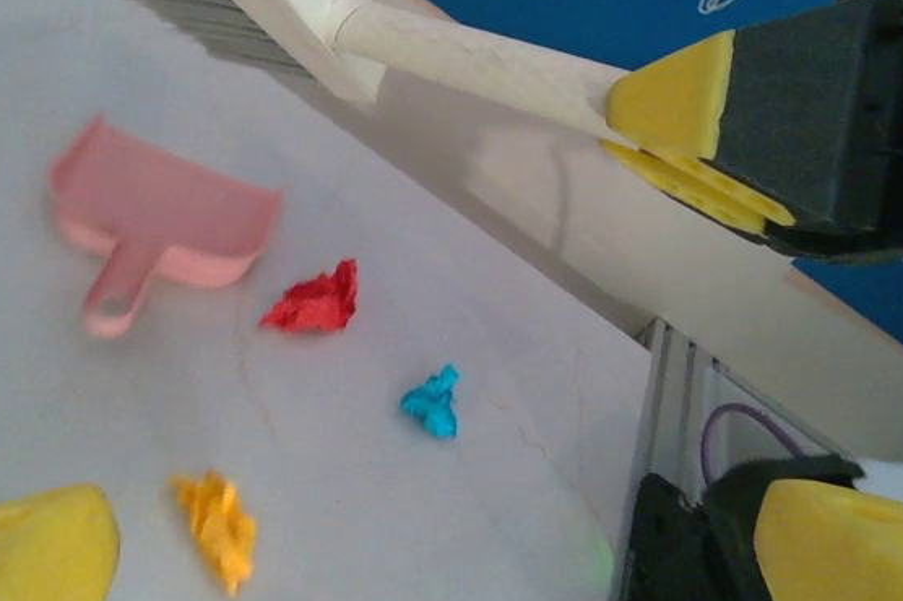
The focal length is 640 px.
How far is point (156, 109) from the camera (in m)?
0.510
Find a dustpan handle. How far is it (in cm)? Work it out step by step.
Location: (116, 296)
Opposite edges: (98, 277), (140, 298)
Apparent span = √((140 − 98)² + (298 − 277)²) = 47 px
Physical span ≈ 2.6 cm
Depth = focal length × physical span ÷ apparent span = 640 × 2.6 ÷ 47 = 35.4 cm
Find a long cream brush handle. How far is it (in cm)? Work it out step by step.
Location: (556, 85)
Opposite edges: (331, 25), (603, 101)
Apparent span = √((603 − 331)² + (101 − 25)²) = 282 px
Physical span ≈ 9.5 cm
Depth = focal length × physical span ÷ apparent span = 640 × 9.5 ÷ 282 = 21.6 cm
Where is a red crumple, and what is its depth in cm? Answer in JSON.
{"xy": [317, 304], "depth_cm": 41.2}
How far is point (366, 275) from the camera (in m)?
0.494
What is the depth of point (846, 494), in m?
0.085
